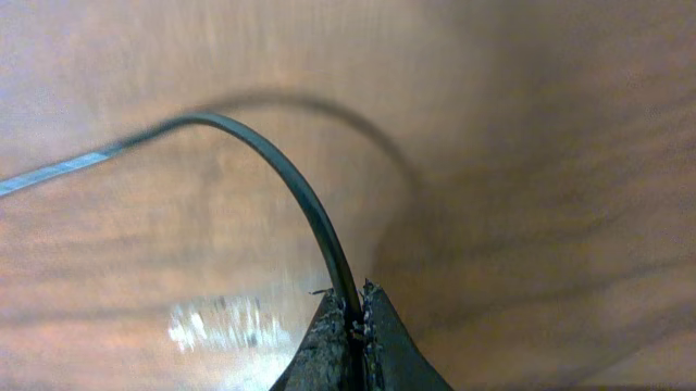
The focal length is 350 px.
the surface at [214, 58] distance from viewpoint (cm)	15.0
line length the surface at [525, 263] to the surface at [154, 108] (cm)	15.6
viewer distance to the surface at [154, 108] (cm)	15.0
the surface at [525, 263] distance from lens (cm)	11.5
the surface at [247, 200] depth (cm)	13.5
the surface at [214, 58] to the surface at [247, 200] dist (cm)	6.5
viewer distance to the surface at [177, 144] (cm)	14.5
